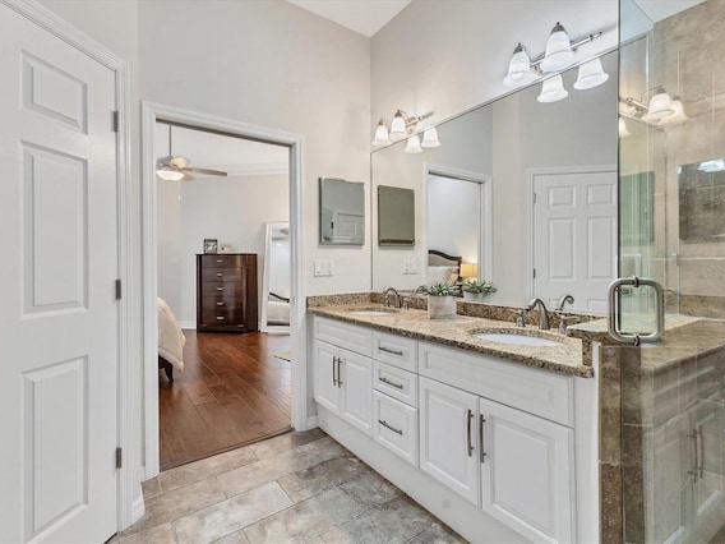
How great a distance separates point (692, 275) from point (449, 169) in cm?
144

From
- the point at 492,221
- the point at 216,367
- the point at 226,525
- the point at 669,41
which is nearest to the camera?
the point at 669,41

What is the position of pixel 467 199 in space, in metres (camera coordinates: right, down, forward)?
(0.67, -0.46, 2.29)

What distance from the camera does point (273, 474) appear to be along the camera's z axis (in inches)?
80.5

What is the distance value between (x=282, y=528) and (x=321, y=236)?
1764 mm

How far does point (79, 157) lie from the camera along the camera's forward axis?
1.46 metres

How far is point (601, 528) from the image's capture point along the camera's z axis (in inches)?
43.7

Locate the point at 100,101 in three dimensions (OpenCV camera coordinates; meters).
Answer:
(-1.10, -0.72, 1.55)

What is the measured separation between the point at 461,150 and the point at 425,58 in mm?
746

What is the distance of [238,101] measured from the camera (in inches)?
92.2

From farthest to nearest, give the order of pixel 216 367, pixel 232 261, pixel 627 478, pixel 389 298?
pixel 232 261 → pixel 216 367 → pixel 389 298 → pixel 627 478

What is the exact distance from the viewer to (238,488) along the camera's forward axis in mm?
1922

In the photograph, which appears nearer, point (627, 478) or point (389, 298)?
point (627, 478)

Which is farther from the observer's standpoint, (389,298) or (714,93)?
(389,298)

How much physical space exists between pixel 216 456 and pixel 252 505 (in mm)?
586

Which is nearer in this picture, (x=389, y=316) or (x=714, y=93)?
(x=714, y=93)

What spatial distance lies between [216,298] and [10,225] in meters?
4.93

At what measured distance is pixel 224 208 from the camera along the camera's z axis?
623cm

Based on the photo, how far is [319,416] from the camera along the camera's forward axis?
2.62m

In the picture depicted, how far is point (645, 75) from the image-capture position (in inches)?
53.8

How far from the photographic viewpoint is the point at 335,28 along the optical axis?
2761 mm

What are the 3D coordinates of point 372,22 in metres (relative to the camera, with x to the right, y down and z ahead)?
(0.07, -1.91, 2.77)

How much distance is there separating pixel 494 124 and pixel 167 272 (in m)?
5.67
